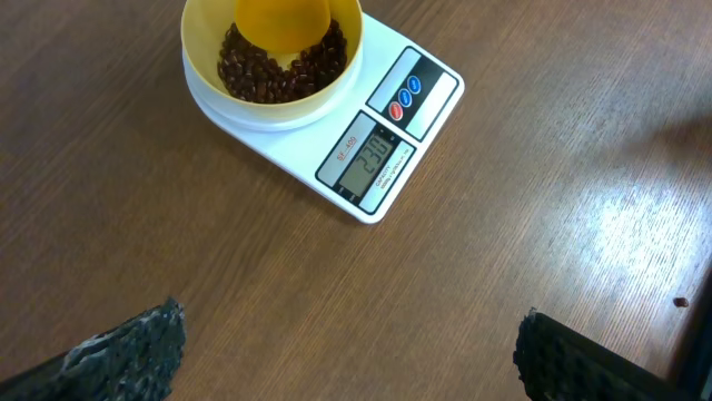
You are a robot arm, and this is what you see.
Along the gripper's pointing direction, would the bowl at [206, 67] lie beyond a 40 centimeters advance?
no

left or right for the bowl at [206, 67]
left

Is the single stray bean at [680, 301] left or right of the robot hand?
right

In the gripper's own frame, where vertically is the bowl at [206, 67] compared with the gripper's line of pointing?
up 4.5 centimeters

